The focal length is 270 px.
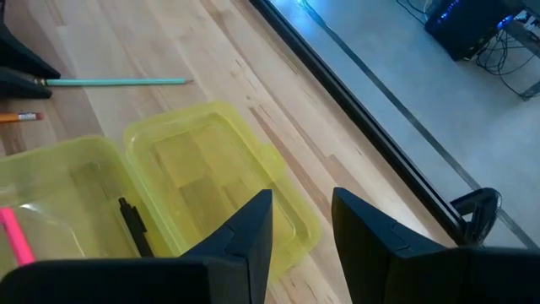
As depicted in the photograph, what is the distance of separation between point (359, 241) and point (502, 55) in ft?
9.57

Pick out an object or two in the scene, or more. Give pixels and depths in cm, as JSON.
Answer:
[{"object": "supply box", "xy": [202, 182], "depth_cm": 31.0}]

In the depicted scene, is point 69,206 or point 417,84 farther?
point 417,84

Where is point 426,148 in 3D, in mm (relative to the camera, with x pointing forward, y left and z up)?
(1646, -918, 22)

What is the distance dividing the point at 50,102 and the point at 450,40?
2.75m

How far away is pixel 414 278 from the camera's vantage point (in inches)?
1.98

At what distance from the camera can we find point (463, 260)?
38mm

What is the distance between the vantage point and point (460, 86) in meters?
2.09

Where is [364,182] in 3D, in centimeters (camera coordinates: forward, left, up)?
(36.7, -12.1, -4.2)

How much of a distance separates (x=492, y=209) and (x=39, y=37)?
0.62 m

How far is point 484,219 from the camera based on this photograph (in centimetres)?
33.6

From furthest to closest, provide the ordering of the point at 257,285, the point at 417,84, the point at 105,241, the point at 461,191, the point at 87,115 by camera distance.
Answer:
the point at 417,84, the point at 461,191, the point at 87,115, the point at 105,241, the point at 257,285

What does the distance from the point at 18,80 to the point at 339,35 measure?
2093 millimetres

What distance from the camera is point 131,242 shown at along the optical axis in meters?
0.26

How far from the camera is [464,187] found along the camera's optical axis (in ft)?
5.08

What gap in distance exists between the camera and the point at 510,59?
220.9cm

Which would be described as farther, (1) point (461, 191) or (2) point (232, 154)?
(1) point (461, 191)

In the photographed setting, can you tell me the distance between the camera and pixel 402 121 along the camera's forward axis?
1.73m
